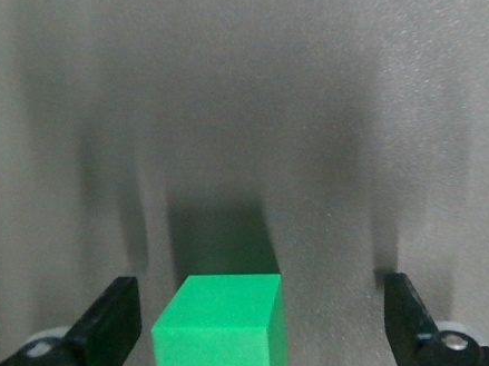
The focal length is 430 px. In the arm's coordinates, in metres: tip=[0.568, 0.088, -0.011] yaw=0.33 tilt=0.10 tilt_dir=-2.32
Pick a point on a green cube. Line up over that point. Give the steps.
Green cube: at (219, 336)
Spot straight below the gripper: (263, 304)
Error right in the image ≈ -0.007 m
Error up in the image ≈ 0.011 m (as if seen from straight overhead; perspective puts the point's pixel below the landing spot)
Image right, in the arm's axes = (cos(yaw), sin(yaw)) = (cos(0.33), sin(0.33)) = (0.946, 0.324)
Image up, in the arm's axes = (-sin(yaw), cos(yaw)) = (-0.324, 0.946)
Move = error right · image right + error up · image up = -0.007 · (0.946, 0.324) + 0.011 · (-0.324, 0.946) = (-0.010, 0.008) m
Target = tip + move = (0.568, 0.088) + (-0.010, 0.008) = (0.558, 0.096) m
Distance to move = √((-0.010)² + 0.008²) = 0.013 m
Already lined up (within 0.02 m)? 0.013 < 0.02, so yes
